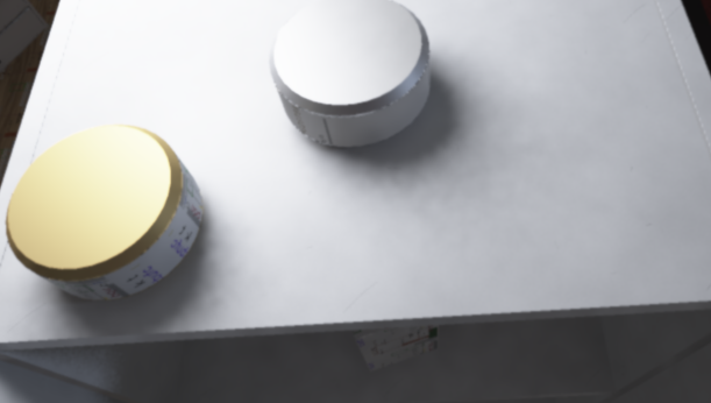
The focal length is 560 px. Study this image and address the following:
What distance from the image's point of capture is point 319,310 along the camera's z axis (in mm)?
262

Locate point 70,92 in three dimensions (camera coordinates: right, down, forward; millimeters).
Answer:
(-173, -66, 350)

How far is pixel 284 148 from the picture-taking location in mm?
310

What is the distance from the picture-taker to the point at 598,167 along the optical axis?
0.28 metres

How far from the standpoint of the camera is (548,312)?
25.0 centimetres

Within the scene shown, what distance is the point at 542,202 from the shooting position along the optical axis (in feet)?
0.90

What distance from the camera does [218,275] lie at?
27.7cm

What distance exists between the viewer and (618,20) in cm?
32.5

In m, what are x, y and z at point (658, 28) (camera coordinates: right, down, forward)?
(0.175, -0.100, 0.318)

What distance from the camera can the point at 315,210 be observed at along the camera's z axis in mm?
288

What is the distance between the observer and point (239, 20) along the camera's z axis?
363 millimetres

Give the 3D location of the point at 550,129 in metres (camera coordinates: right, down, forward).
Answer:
(0.104, -0.038, 0.294)

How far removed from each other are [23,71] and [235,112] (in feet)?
7.93
